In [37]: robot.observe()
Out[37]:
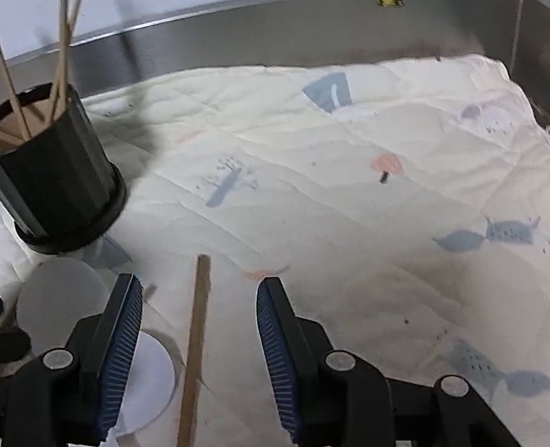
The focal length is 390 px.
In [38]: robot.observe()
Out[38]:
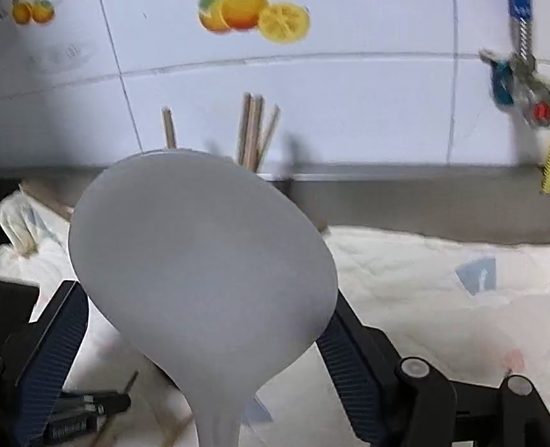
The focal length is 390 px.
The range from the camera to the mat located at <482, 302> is 0.354 meters.
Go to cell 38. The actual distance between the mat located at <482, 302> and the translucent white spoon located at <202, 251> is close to 0.351 meters.
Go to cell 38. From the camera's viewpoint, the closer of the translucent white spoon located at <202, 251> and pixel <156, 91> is the translucent white spoon located at <202, 251>.
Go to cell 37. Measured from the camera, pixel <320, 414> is 0.075 meters away.
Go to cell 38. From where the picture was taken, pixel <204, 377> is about 0.105 meters away.
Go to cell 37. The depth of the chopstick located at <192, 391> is 0.215 meters.
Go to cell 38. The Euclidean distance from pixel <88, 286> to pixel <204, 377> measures 0.042 meters.
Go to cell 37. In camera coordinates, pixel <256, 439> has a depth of 0.196 meters.
